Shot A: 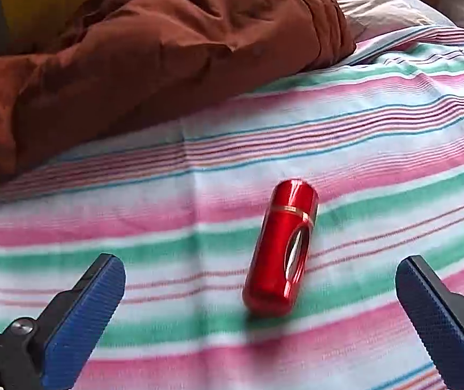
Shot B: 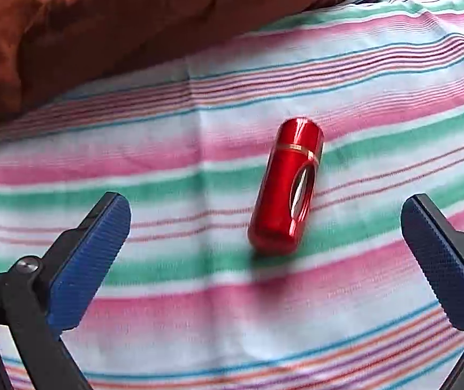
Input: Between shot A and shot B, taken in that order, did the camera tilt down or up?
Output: down
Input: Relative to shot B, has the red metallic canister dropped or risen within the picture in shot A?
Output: dropped
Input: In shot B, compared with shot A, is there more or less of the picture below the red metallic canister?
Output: more
